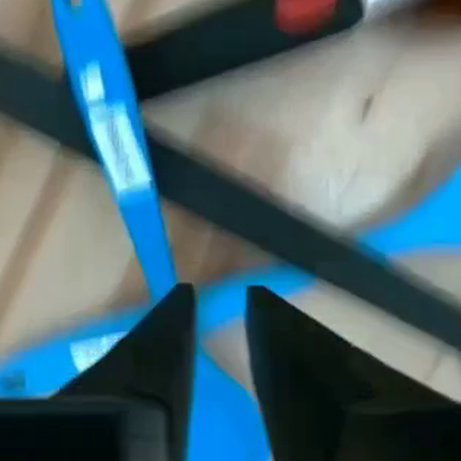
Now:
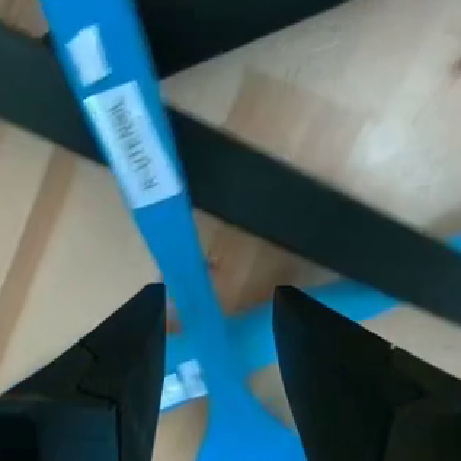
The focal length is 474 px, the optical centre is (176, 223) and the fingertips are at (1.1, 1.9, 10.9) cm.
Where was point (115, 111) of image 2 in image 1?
[107, 122]
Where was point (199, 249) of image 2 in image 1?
[166, 232]
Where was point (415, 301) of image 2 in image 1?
[327, 278]
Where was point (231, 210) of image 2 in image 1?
[191, 200]
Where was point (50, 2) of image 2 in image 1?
[69, 47]
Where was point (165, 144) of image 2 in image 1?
[141, 150]
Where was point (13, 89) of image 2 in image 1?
[32, 104]
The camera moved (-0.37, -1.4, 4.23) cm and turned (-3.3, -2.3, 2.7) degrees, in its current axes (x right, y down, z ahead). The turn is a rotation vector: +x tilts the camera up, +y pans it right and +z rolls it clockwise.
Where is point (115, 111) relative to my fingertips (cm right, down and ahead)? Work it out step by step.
Same point in image 1: (107, 122)
Lens distortion: small
With the camera's turn undone = (107, 122) rotated by (3.3, 2.3, -2.7) degrees = (120, 97)
Parallax in y = 97 - 111 = -14 px
Pixels from centre = 97 - 223 = -126 px
Depth = (focal length * move down - pixels from centre * move ahead) / parallax = (474 * (-1.4) - (-126) * 4.23) / (-14) = (-663.6 - (-532.98)) / (-14) = -130.62 / (-14) = 9.3 cm
Right of the camera = (x - centre x) * depth / focal length = (115 - 176) * 9.3 / 474 = -1.2 cm
Down from the camera = (y - centre y) * depth / focal length = (111 - 223) * 9.3 / 474 = -2.2 cm
From the fingertips = (right, down, depth) - fingertips = (-1.2, -2.2, 9.3) - (1.1, 1.9, 10.9) = (-2.3, -4.1, -1.6) cm
Between the fingers? no
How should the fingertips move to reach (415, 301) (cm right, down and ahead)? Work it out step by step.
Same point in image 1: (327, 278)
Lens distortion: small
With the camera's turn undone = (327, 278) rotated by (3.3, 2.3, -2.7) degrees = (349, 243)
Parallax in x = 349 - 415 = -66 px
Pixels from centre = 349 - 176 = 173 px
Depth = (focal length * move right - pixels from centre * move ahead) / parallax = (474 * (-0.37) - 173 * 4.23) / (-66) = (-175.38 - 731.79) / (-66) = -907.17 / (-66) = 13.7 cm
Right of the camera = (x - centre x) * depth / focal length = (415 - 176) * 13.7 / 474 = 6.9 cm
Down from the camera = (y - centre y) * depth / focal length = (301 - 223) * 13.7 / 474 = 2.3 cm
From the fingertips = (right, down, depth) - fingertips = (6.9, 2.3, 13.7) - (1.1, 1.9, 10.9) = (5.8, 0.4, 2.8) cm
Between the fingers? no
